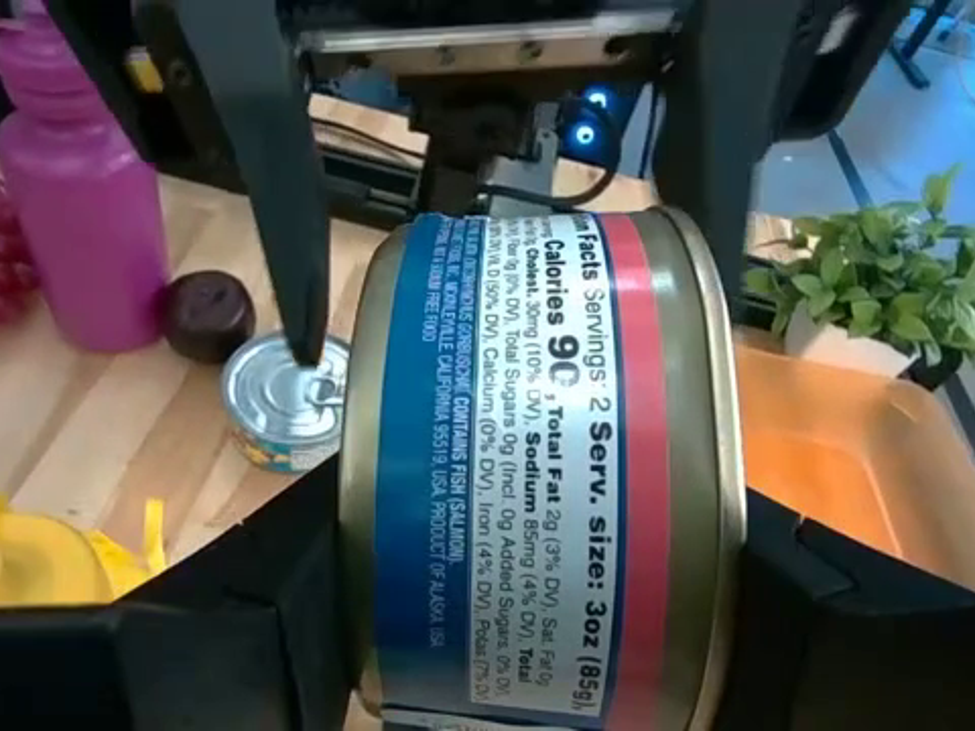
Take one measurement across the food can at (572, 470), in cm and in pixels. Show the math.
Real size ≈ 4.4 cm
Endpoints: (342, 470), (742, 470)
Apparent size = 742 − 342 = 400 px
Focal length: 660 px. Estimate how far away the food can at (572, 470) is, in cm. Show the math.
Depth = focal length × real size ÷ apparent size = 660 × 4.4 ÷ 400 = 7.3 cm
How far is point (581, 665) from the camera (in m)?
0.07
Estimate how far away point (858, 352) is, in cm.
45.3
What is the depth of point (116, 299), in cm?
38.2
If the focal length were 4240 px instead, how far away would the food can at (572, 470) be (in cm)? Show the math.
Depth = focal length × real size ÷ apparent size = 4240 × 4.4 ÷ 400 = 46.6 cm
